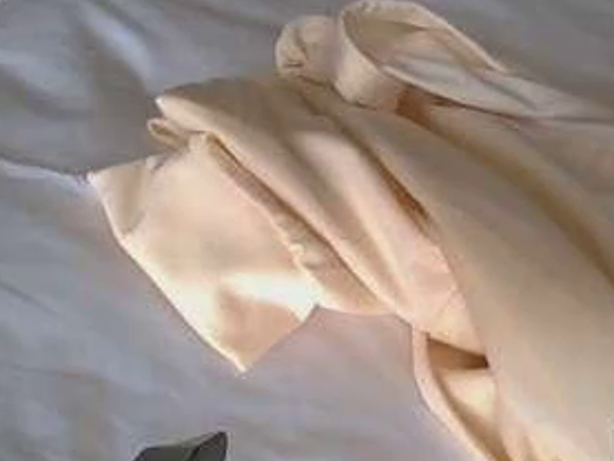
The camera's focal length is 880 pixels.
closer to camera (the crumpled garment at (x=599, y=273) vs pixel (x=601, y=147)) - The crumpled garment at (x=599, y=273).
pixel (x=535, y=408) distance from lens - 28.2cm.
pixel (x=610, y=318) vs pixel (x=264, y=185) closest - Pixel (x=610, y=318).
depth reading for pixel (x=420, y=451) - 31.2cm.
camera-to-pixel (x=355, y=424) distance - 31.7cm.
